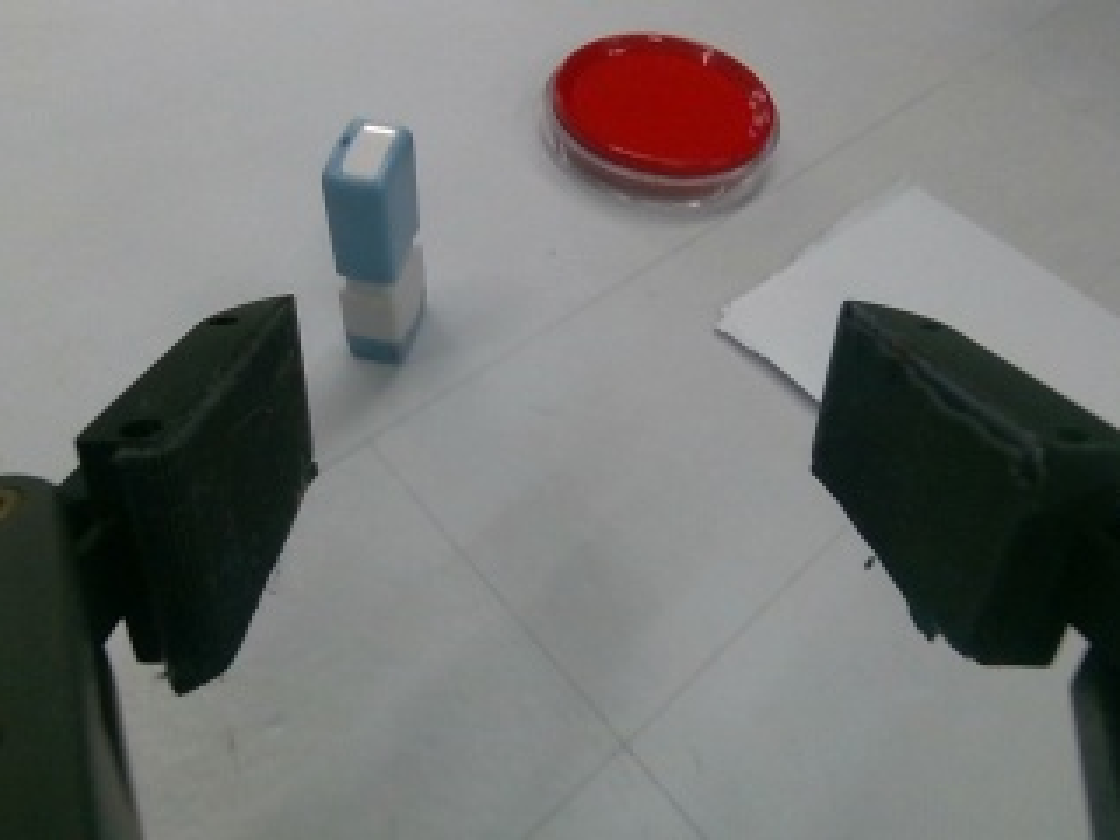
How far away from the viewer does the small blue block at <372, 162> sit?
159 millimetres
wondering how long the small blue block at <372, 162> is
35 millimetres
